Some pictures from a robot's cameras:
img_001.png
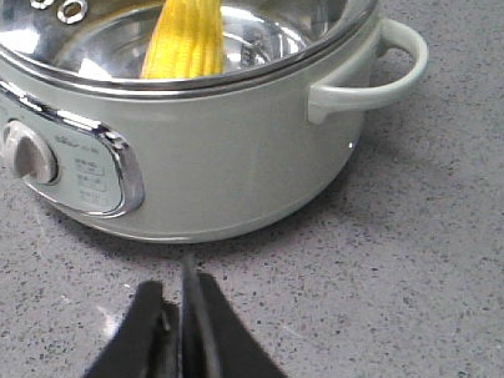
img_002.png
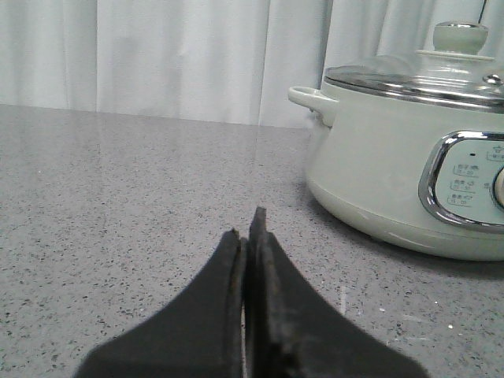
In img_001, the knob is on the left.
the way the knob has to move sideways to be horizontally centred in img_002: left.
